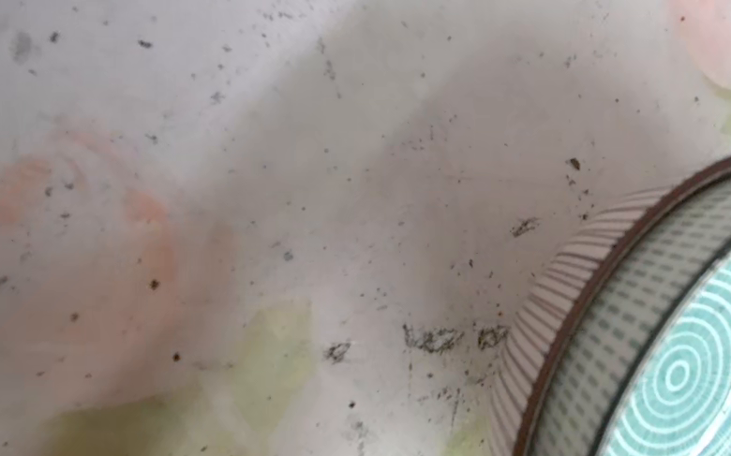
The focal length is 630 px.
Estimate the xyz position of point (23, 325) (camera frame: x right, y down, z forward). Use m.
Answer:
(-0.058, 0.016, 0.137)

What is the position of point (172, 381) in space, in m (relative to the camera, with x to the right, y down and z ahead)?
(-0.035, 0.028, 0.144)

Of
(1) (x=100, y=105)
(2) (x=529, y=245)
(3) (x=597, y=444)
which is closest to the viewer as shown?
(3) (x=597, y=444)

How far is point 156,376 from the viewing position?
0.470ft

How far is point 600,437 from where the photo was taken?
3.04 inches

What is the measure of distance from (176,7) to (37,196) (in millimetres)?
40

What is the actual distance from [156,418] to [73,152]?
0.051 meters

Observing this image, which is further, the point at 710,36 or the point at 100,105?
the point at 710,36

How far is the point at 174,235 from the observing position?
139mm

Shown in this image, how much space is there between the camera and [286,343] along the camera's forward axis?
0.481ft

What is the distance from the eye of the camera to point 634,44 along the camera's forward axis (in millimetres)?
150

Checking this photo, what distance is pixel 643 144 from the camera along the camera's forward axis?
15.6 cm

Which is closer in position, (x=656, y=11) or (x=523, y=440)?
(x=523, y=440)

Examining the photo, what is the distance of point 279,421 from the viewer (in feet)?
0.490

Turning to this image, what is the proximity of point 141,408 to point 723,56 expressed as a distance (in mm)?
161

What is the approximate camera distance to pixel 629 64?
0.495ft

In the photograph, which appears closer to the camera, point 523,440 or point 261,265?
point 523,440

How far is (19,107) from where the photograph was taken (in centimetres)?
13.1

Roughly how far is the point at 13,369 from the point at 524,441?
0.096m

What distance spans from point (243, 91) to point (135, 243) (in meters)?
0.034

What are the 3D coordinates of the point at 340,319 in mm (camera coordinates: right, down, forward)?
(-4, 19, 148)

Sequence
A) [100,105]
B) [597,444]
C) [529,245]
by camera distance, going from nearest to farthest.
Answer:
1. [597,444]
2. [100,105]
3. [529,245]
